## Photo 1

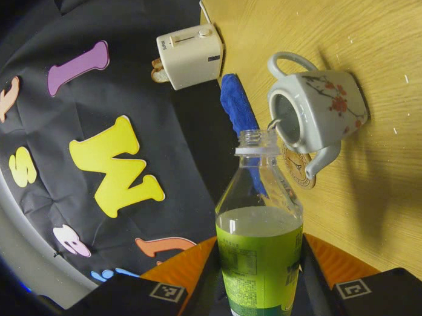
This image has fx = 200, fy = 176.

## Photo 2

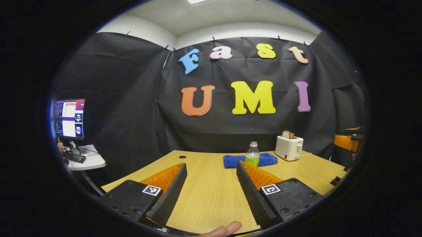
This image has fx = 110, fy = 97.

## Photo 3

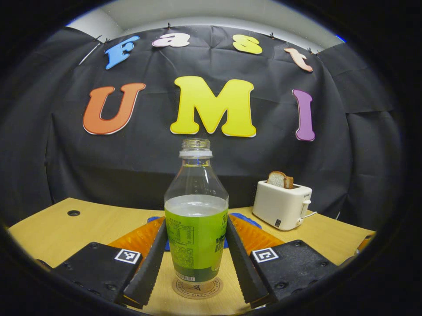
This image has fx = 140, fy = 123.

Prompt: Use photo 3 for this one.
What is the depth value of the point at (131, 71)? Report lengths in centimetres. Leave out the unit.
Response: 44.0

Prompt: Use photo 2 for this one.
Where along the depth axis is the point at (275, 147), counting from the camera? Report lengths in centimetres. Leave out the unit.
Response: 66.3

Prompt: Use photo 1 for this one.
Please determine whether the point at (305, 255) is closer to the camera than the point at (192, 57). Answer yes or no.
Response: yes

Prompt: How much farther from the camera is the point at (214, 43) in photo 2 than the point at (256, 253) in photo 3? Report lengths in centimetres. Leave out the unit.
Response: 72.4

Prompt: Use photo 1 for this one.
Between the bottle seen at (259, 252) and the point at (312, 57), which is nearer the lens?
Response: bottle seen at (259, 252)

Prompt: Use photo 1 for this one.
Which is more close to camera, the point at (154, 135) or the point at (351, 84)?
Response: point at (351, 84)

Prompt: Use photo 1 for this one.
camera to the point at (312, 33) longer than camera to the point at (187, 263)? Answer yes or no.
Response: yes

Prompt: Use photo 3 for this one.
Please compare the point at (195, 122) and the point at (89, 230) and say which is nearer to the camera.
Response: point at (89, 230)

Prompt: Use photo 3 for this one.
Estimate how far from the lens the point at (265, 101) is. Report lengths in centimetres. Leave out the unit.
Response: 51.0

